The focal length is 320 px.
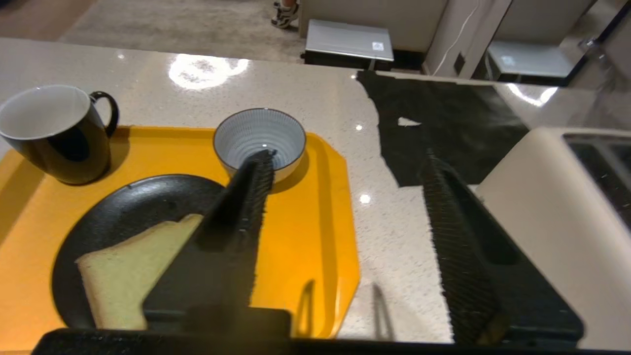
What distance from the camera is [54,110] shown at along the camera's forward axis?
366mm

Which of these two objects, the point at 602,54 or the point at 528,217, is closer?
the point at 528,217

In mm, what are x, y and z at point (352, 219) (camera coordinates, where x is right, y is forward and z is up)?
(44, 376, -48)

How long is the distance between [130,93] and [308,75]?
30.6 cm

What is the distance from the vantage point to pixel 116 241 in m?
0.35

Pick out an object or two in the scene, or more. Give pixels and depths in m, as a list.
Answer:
- bread (132,266): 0.322 m
- toaster (551,206): 0.284 m

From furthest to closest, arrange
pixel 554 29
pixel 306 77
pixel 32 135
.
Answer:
pixel 554 29, pixel 306 77, pixel 32 135

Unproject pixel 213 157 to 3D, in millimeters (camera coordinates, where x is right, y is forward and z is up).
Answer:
(-144, 452, 31)

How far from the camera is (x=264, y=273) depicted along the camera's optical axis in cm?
35.8

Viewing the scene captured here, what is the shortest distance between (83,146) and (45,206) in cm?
9.6

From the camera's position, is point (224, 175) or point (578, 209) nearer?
point (578, 209)

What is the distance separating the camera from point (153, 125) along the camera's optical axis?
1.579 ft

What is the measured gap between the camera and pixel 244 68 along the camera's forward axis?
1.937 ft

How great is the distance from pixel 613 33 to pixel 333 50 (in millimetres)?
1103

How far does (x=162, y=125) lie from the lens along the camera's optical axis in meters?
0.48

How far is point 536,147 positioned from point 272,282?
0.996 ft

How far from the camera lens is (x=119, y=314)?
290 mm

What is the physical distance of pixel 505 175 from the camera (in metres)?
0.35
